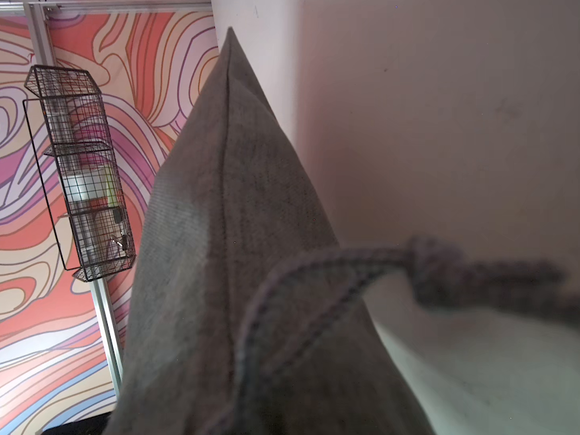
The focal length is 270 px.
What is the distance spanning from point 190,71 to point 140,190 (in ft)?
0.993

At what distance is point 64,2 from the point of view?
525mm

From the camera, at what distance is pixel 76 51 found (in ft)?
1.821

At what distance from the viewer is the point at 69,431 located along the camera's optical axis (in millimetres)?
168

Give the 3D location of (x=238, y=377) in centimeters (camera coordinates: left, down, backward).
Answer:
(1.1, 3.1, -5.5)

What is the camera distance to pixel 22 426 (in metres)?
0.572

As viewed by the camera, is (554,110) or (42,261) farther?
(42,261)

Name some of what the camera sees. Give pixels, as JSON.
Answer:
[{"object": "wire basket", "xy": [83, 173]}, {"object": "blurred knotted drawstring", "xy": [427, 269]}]

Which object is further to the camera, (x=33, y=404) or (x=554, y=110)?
(x=33, y=404)

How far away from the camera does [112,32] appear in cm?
57.6

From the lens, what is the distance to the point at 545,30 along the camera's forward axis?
0.284 ft

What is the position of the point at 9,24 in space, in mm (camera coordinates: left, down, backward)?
(607, -391, -508)

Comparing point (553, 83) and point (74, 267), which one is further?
point (74, 267)

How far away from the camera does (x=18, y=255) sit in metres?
0.541

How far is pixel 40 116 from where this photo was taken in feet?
1.749

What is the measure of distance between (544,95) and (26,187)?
31.83 inches

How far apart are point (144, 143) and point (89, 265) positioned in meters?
0.289

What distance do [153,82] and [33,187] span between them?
35.5 cm
